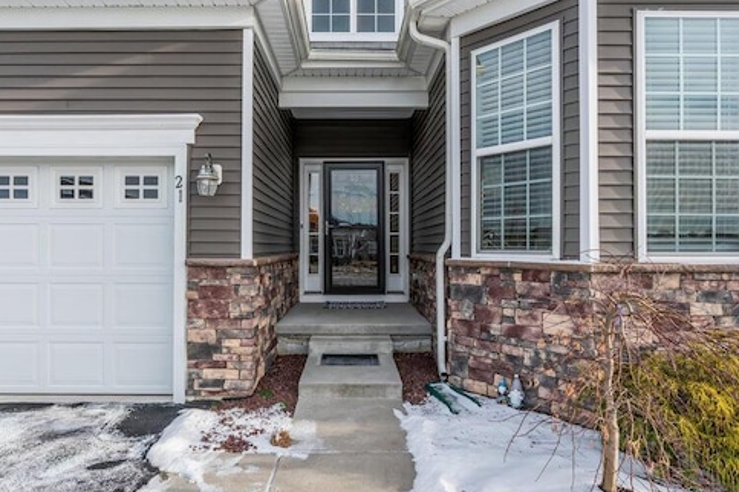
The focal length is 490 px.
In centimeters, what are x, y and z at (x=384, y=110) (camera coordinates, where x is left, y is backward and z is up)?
(-19, -648, 178)

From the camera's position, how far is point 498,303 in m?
4.20

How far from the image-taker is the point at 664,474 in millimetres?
2687

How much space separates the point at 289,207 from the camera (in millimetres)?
6877

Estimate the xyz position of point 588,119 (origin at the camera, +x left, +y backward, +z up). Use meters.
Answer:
(-1.62, -3.72, 0.94)

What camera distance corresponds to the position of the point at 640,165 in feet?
12.3

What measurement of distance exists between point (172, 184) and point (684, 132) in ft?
13.7

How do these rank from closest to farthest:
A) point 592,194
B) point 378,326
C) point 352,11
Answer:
point 592,194 → point 378,326 → point 352,11

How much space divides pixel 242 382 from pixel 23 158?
2776 millimetres

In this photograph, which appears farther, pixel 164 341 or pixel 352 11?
pixel 352 11

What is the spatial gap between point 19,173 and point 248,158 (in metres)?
2.10

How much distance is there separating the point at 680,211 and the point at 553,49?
5.13 ft

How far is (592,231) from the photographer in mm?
3716

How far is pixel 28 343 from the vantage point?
4329mm

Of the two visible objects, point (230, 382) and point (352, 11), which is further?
point (352, 11)

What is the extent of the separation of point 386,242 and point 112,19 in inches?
174

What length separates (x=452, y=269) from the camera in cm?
460

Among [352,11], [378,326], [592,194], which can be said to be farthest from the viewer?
[352,11]

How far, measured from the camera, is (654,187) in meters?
3.77

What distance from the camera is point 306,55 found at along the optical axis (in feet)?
18.7

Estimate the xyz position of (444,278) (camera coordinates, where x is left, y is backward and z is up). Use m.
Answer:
(-0.72, -4.85, -0.32)

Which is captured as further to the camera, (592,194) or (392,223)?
(392,223)

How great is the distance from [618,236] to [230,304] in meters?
3.18
